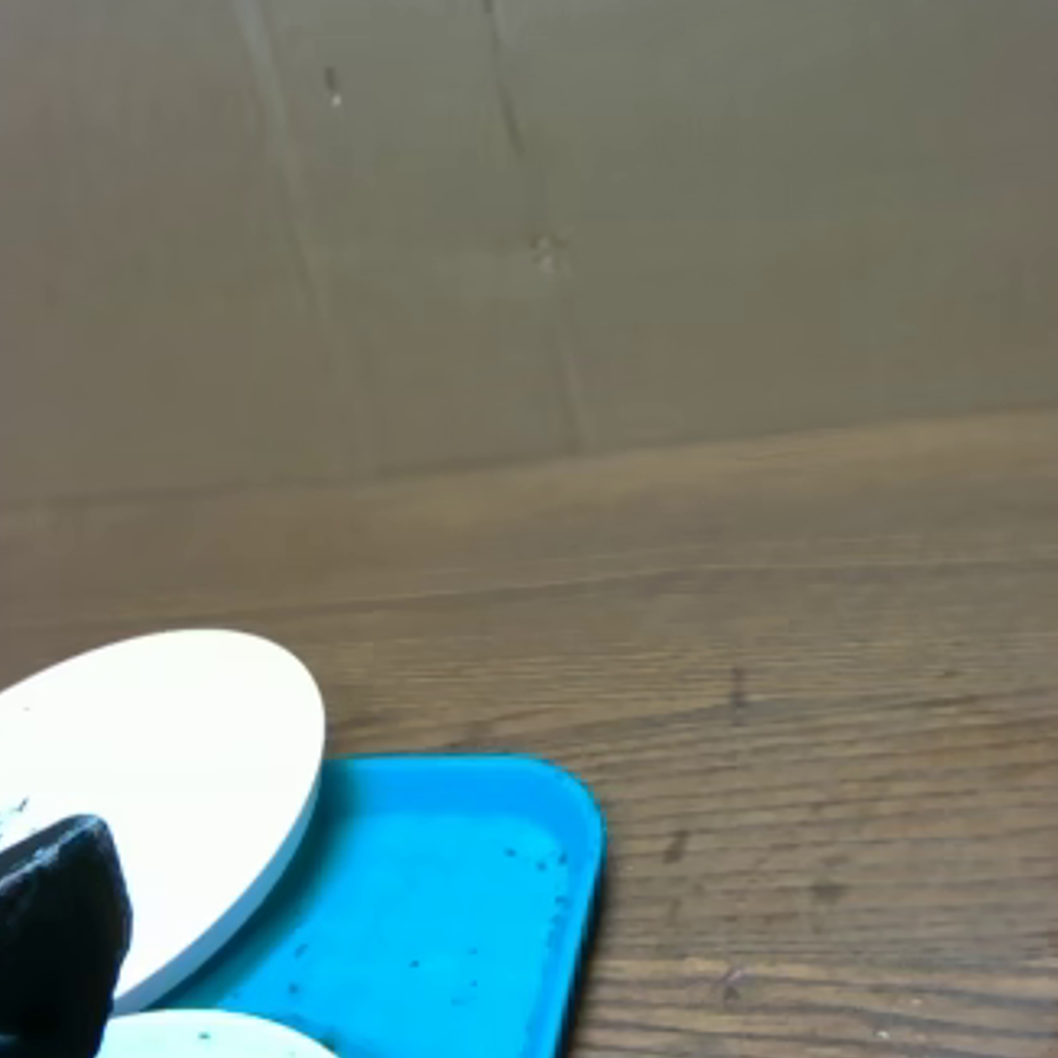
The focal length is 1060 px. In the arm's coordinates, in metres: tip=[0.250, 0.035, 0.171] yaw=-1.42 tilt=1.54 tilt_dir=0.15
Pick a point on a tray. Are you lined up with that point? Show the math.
Tray: pixel (407, 952)
Spot straight below the gripper: below the image
Gap right in the image ≈ -0.100 m
Gap up in the image ≈ 0.155 m
Image right, in the arm's axes = (cos(yaw), sin(yaw)) = (cos(-1.42), sin(-1.42)) = (0.150, -0.989)
Image up, in the arm's axes = (-sin(yaw), cos(yaw)) = (0.989, 0.150)
Move = gap right × image right + gap up × image up = -0.100 × (0.150, -0.989) + 0.155 × (0.989, 0.150) = (0.138, 0.122) m
Goal = tip + move = (0.250, 0.035) + (0.138, 0.122) = (0.388, 0.157) m
Distance to move = √(0.138² + 0.122²) = 0.184 m
Lined up (within 0.02 m)? 0.184 ≥ 0.02, so no
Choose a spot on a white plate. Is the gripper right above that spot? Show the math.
White plate: pixel (160, 735)
Spot straight below the gripper: below the image
Gap right in the image ≈ -0.218 m
Gap up in the image ≈ 0.261 m
Image right, in the arm's axes = (cos(yaw), sin(yaw)) = (cos(-1.42), sin(-1.42)) = (0.150, -0.989)
Image up, in the arm's axes = (-sin(yaw), cos(yaw)) = (0.989, 0.150)
Move = gap right × image right + gap up × image up = -0.218 × (0.150, -0.989) + 0.261 × (0.989, 0.150) = (0.225, 0.255) m
Goal = tip + move = (0.250, 0.035) + (0.225, 0.255) = (0.475, 0.290) m
Distance to move = √(0.225² + 0.255²) = 0.340 m
Lined up (within 0.02 m)? 0.340 ≥ 0.02, so no
